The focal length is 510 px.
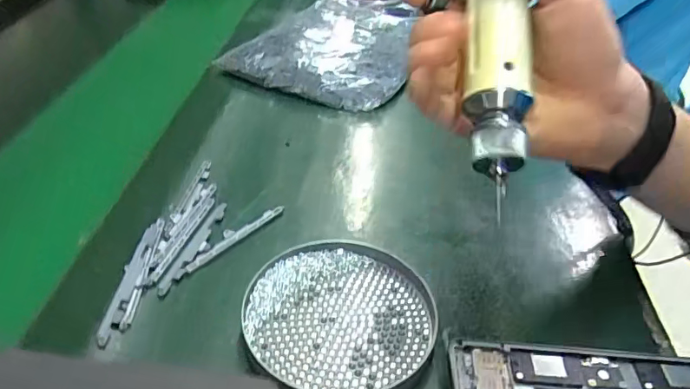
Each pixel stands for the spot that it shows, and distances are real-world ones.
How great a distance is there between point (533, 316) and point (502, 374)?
8.0cm

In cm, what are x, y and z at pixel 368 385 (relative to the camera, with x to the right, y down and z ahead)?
(1.3, 10.5, 27.1)

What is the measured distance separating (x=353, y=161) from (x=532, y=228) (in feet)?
0.52

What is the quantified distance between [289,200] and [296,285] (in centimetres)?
9.8

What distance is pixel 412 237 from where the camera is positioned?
376mm

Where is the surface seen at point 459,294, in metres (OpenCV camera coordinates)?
(0.077, 0.068, 0.336)

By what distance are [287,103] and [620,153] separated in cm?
33.3

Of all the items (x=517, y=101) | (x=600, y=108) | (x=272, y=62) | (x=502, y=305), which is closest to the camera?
(x=517, y=101)

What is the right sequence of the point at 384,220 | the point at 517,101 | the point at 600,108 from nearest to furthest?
the point at 517,101
the point at 600,108
the point at 384,220

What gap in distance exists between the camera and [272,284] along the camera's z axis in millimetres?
316

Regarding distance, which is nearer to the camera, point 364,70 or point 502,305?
point 502,305

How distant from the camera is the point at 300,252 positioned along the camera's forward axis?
33.6 centimetres

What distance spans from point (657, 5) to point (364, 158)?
51.3 cm

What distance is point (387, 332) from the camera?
29.9 cm

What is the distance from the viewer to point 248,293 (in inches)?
12.13

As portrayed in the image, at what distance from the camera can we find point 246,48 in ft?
1.78

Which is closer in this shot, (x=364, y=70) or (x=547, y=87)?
(x=547, y=87)

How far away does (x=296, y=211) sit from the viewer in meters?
0.39

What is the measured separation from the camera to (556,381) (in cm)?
26.0

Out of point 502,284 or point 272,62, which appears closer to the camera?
point 502,284

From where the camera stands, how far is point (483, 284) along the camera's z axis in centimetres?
34.5

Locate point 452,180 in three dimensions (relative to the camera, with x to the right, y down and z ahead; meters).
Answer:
(0.091, -0.012, 0.431)

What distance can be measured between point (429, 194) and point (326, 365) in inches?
7.40
